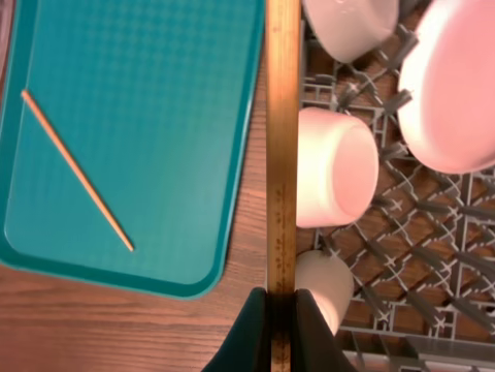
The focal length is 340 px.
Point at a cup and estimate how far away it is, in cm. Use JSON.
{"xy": [338, 154], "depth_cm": 27.7}
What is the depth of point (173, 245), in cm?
41.0
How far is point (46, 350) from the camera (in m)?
0.424
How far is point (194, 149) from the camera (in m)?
0.407
